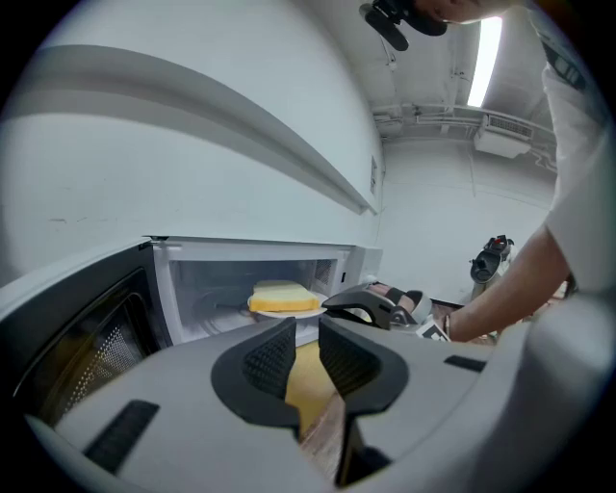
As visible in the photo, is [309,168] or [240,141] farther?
[309,168]

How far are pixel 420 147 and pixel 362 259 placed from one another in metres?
3.479

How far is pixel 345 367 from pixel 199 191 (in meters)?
0.706

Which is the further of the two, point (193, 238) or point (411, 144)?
point (411, 144)

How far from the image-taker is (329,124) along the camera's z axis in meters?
0.908

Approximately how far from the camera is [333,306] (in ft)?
0.724

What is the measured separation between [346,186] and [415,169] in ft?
6.881

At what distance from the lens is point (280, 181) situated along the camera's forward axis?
85.6cm

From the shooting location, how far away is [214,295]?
1.235 ft

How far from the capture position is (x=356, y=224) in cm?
209.7

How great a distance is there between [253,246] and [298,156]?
94.5 cm

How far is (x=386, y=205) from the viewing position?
2627 mm

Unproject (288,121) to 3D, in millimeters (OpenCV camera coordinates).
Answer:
(-93, -635, 600)

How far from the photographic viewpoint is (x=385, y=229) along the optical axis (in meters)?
2.655

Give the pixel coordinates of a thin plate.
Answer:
[290, 313]

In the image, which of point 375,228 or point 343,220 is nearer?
point 343,220

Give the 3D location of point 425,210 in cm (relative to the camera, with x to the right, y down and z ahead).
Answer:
(221.4, -67.6, 221.4)

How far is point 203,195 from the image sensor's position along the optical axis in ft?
1.707
